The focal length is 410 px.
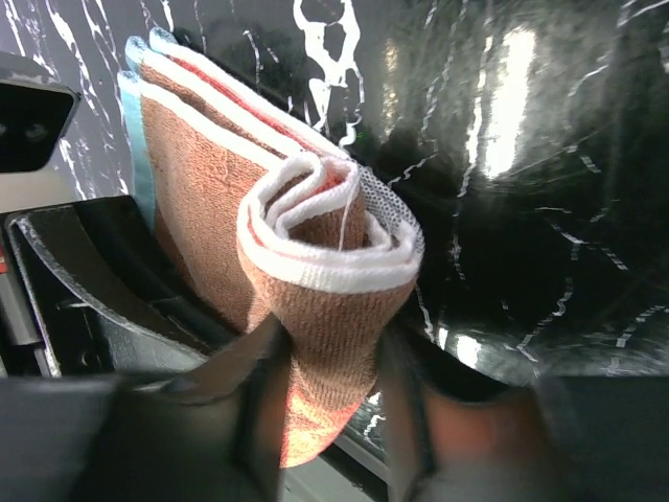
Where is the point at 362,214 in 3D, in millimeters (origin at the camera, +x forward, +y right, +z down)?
(119, 7, -12)

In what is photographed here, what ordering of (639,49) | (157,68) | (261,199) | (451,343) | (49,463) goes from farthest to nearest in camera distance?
(157,68)
(451,343)
(261,199)
(639,49)
(49,463)

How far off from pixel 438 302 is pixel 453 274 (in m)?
0.01

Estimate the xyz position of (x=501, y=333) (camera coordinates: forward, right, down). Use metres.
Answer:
(0.123, 0.049, 0.023)

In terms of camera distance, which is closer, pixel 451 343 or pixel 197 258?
pixel 451 343

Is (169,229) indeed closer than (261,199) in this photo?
No

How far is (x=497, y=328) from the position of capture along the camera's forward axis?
0.12m

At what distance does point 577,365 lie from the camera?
0.363 ft

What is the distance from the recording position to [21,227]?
14.7cm

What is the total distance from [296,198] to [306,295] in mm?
29

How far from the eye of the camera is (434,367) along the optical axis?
0.280 ft

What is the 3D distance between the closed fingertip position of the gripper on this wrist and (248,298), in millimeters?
45

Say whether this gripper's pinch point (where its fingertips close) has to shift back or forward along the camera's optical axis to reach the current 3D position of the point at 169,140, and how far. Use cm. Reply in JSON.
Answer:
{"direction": "forward", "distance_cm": 2.5}

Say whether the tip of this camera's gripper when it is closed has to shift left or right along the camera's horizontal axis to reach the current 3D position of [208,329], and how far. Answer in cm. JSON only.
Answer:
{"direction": "left", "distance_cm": 5.5}

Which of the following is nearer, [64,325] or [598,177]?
[598,177]

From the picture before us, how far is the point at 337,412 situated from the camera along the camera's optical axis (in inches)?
5.42

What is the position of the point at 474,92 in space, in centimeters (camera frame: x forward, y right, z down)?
(10.1, 3.4, -4.1)

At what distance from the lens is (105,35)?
216 mm

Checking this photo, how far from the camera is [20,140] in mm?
168

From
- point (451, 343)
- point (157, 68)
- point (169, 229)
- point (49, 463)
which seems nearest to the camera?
point (49, 463)

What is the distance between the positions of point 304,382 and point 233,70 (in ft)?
0.39

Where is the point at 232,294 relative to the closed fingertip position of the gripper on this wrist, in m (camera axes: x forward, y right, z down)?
(0.031, -0.045, -0.002)

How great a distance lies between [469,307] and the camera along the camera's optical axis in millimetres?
127

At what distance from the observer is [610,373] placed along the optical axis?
0.10m

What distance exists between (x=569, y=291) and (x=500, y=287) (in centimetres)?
1.8

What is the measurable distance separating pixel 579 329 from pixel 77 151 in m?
0.35

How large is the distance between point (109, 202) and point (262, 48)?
0.10m
